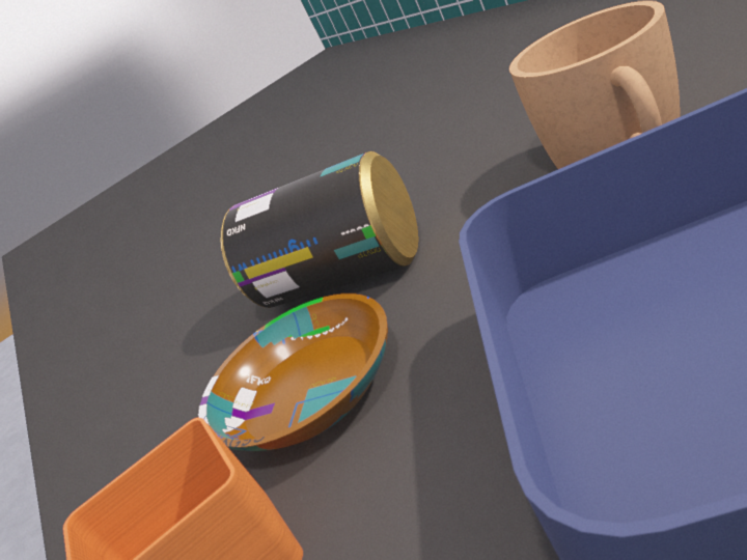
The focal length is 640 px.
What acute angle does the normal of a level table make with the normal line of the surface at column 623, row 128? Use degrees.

83

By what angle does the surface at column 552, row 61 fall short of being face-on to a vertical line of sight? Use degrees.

89

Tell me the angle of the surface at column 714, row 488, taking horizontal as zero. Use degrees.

0

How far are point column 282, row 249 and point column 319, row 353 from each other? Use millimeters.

70

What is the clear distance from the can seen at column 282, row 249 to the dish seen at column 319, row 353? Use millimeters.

22

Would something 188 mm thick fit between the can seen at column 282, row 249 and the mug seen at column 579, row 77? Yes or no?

no

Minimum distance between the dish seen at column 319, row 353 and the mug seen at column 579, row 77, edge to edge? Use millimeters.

148

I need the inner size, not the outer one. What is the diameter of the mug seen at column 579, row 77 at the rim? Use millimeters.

79

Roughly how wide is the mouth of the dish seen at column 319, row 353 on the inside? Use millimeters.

102

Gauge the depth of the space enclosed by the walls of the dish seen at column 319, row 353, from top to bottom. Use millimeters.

17

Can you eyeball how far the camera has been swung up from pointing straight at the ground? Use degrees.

63

